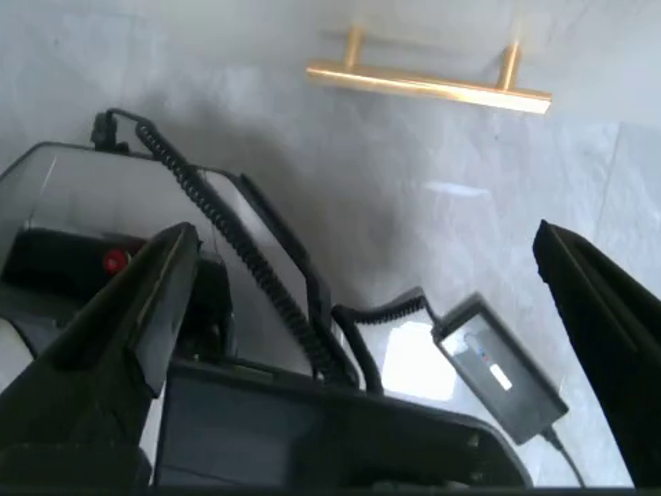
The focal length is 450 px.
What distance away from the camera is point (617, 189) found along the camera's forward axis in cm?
69.3

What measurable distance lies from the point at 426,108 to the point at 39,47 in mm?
680

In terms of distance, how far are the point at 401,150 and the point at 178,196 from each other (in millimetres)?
373

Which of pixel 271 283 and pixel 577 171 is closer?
pixel 271 283

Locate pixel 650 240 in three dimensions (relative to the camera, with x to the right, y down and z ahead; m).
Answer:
(0.498, -0.012, 0.689)

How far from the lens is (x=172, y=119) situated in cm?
75.4

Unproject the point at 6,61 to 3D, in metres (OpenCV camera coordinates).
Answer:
(-0.575, -0.331, 0.798)

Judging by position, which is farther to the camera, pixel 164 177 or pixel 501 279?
pixel 501 279

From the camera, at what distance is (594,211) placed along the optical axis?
0.694 m

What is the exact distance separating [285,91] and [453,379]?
1.783 feet

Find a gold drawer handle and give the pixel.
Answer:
[428,80]

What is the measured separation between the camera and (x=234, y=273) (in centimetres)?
49.0

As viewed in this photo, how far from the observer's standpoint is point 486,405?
71.8 centimetres

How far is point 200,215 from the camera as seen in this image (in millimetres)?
490

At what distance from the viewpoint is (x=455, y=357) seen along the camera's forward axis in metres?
0.716

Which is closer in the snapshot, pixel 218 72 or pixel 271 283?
pixel 271 283

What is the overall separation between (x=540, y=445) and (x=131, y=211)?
0.705 meters

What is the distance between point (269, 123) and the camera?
0.736m
